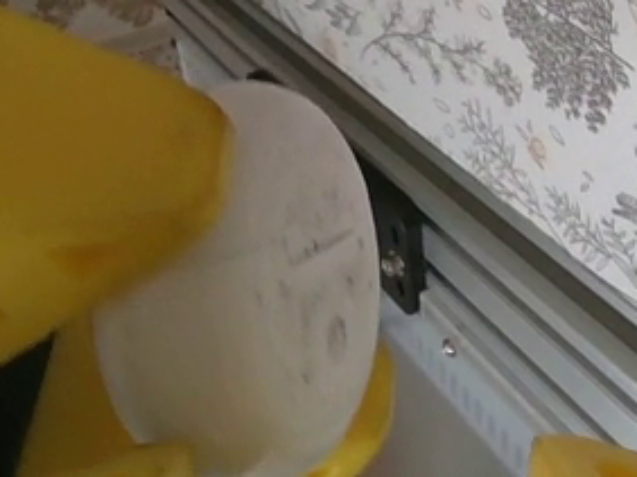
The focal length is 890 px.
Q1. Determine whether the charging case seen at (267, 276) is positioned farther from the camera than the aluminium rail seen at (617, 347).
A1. no

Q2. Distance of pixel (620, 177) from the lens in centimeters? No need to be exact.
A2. 28 cm

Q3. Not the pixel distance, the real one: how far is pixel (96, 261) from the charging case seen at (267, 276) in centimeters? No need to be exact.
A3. 2 cm

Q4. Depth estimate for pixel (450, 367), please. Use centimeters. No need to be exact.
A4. 47 cm

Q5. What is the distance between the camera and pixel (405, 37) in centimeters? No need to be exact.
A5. 37 cm

